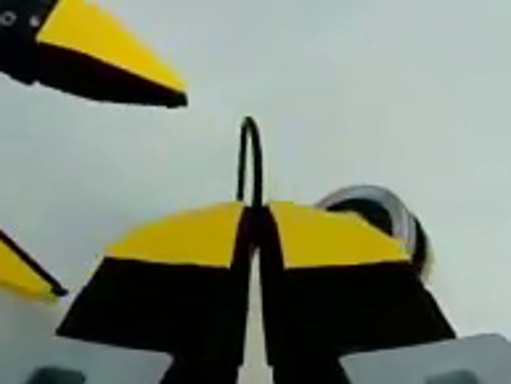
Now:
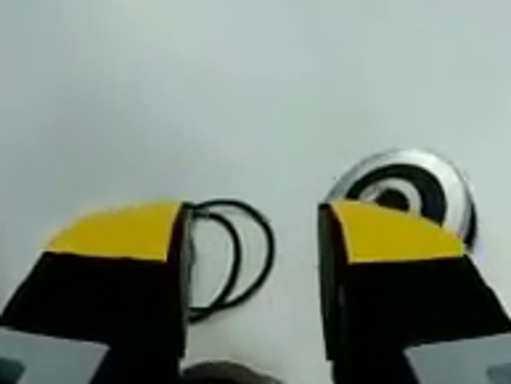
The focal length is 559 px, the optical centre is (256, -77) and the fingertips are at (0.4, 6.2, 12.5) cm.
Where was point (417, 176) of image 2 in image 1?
[370, 208]
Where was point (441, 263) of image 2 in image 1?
[379, 267]
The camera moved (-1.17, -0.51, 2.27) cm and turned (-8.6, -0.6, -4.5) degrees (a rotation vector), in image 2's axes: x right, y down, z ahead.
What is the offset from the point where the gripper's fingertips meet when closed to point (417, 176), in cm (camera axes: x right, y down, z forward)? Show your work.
In image 1: (370, 208)
Lens distortion: too large to triangulate
Estimated depth: about 13.5 cm
Right of the camera: about 4.3 cm
Down from the camera: about 6.8 cm
From the fingertips = (right, down, depth) - fingertips = (4.3, 6.8, 13.5) - (0.4, 6.2, 12.5) = (3.9, 0.6, 1.0) cm
Between the fingers? maybe
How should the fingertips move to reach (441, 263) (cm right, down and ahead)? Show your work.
In image 1: (379, 267)
Lens distortion: too large to triangulate
Estimated depth: about 7.3 cm
Right of the camera: about 2.9 cm
Down from the camera: about 5.4 cm
From the fingertips = (right, down, depth) - fingertips = (2.9, 5.4, 7.3) - (0.4, 6.2, 12.5) = (2.5, -0.8, -5.2) cm
Between the fingers? no
